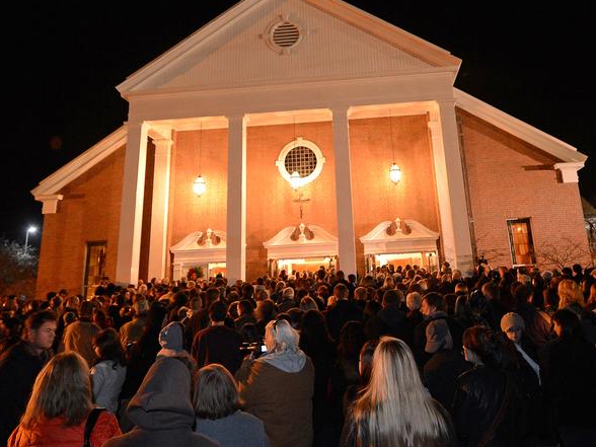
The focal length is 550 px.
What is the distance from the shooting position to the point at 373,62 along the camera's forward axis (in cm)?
1976

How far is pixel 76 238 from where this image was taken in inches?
925

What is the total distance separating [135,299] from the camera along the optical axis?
39.5 ft

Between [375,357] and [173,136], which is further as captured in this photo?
[173,136]

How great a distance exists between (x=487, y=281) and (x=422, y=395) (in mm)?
7364

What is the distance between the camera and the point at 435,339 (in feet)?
14.9

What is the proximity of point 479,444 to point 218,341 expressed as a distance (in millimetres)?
2930

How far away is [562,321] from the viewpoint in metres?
4.90

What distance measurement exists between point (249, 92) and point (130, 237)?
6723 mm

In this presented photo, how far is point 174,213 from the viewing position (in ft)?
76.5

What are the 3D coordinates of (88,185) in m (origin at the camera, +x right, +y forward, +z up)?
(-8.84, 23.75, 1.67)

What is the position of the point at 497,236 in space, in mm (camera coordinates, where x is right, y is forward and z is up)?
(7758, 21008, -485)

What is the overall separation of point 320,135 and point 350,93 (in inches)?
147

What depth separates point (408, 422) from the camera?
2.94 metres

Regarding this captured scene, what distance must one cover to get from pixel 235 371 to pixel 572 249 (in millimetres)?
18262

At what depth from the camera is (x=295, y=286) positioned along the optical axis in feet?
45.4

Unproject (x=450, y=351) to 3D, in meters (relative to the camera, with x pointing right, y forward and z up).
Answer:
(1.08, 3.91, -0.88)

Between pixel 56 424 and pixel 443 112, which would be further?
pixel 443 112

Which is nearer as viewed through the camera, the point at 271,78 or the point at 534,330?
the point at 534,330

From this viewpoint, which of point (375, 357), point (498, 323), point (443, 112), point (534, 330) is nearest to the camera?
point (375, 357)

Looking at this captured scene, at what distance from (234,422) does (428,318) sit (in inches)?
119

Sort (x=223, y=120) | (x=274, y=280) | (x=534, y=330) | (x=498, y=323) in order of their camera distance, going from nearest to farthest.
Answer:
1. (x=534, y=330)
2. (x=498, y=323)
3. (x=274, y=280)
4. (x=223, y=120)

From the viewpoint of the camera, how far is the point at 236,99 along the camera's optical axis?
20300 mm
